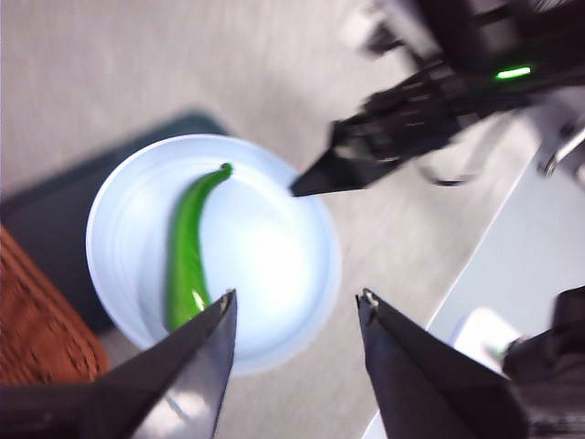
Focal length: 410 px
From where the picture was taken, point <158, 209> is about 38cm away.
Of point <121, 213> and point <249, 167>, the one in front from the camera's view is point <121, 213>.
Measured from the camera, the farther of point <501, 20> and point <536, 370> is point <536, 370>.
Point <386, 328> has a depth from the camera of 10cm.
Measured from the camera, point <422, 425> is 7cm away.
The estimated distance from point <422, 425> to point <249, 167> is 40cm.
